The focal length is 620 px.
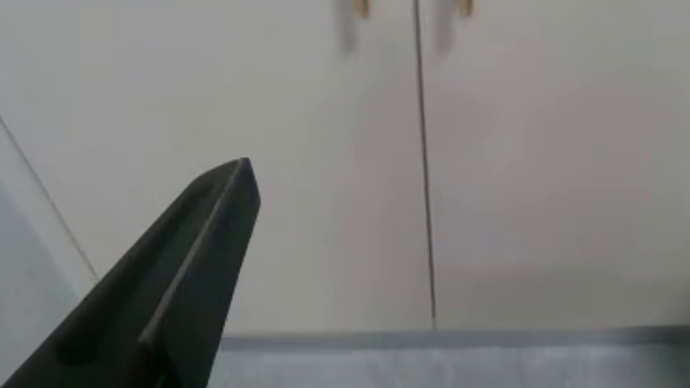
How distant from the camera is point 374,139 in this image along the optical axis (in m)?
0.57

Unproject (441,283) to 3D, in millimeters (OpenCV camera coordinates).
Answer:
(112, 104, 702)

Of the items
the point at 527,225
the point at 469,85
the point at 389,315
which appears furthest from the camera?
the point at 389,315

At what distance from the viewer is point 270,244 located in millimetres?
678

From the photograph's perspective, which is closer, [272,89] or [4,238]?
[272,89]

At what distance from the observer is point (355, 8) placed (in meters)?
0.49

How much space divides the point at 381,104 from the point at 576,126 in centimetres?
18.1

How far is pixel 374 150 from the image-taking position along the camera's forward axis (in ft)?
1.91

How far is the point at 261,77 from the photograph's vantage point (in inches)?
21.31

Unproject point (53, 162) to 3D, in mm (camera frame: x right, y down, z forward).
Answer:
(-272, -30, 625)

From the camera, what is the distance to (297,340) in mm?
874

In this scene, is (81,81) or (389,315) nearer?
(81,81)

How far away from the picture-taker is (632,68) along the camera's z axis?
19.65 inches

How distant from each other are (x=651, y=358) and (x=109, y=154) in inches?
28.33

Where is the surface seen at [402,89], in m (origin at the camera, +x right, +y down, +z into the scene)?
(0.051, -0.092, 0.535)

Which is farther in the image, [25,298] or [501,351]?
[501,351]

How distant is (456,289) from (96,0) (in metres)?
0.46

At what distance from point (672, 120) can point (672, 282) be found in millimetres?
241

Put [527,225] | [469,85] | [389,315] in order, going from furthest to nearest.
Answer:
1. [389,315]
2. [527,225]
3. [469,85]

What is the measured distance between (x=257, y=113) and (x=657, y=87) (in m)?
0.36

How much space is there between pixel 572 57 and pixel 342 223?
0.29 m

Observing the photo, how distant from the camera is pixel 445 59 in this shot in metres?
0.51

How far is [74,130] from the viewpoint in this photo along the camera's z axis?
0.60 m
